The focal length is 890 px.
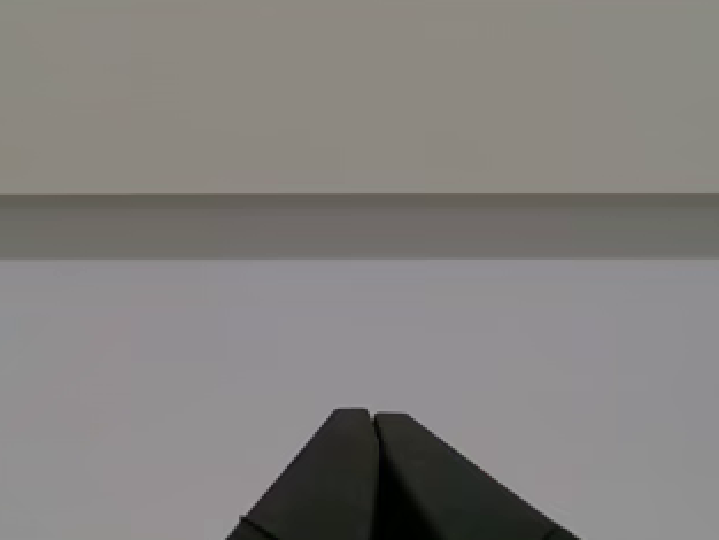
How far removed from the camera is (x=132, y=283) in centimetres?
50.0

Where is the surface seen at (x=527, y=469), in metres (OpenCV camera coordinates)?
(0.102, 0.123, 0.551)

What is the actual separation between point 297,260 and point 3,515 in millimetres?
249

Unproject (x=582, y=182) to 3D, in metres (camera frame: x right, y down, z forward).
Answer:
(0.113, -0.044, 0.463)

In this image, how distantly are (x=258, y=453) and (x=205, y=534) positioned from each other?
6.4cm

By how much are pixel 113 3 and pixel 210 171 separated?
3.63 inches

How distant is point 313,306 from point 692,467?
254 millimetres

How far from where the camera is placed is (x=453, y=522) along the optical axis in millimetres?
74

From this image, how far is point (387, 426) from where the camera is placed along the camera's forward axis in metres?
0.100

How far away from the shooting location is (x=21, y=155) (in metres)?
0.436

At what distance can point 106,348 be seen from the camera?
0.510 m

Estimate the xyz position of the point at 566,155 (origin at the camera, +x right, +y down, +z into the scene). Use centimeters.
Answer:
(10.3, -5.7, 45.6)

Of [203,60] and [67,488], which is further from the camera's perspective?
[67,488]

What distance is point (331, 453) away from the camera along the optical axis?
0.090m

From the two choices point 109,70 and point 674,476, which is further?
point 674,476

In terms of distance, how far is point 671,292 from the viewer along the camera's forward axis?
1.703ft

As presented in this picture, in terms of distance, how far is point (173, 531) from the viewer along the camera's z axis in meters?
0.540

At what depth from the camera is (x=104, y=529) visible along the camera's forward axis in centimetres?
54.0

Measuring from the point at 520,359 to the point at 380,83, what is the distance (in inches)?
7.40

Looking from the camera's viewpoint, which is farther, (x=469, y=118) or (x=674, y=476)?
(x=674, y=476)

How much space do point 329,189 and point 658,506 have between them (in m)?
0.295
